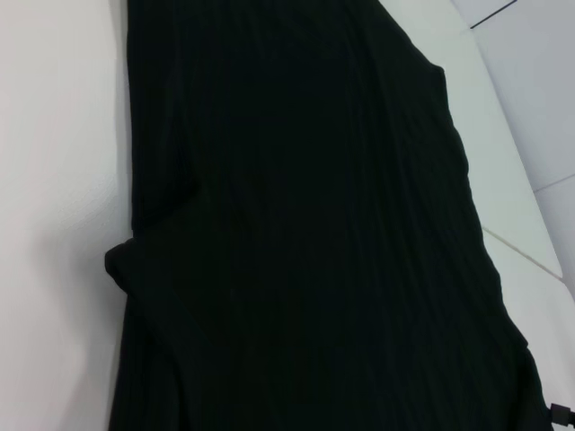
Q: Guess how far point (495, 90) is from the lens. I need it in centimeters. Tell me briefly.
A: Depth: 106.5 cm.
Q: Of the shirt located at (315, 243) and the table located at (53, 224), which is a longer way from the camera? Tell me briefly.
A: Farther: the shirt
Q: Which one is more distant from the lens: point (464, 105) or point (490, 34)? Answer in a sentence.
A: That would be point (490, 34).
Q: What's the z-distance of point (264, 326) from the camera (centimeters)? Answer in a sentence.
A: The depth is 28.9 cm.
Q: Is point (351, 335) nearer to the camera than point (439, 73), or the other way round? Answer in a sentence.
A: Point (351, 335) is nearer the lens.
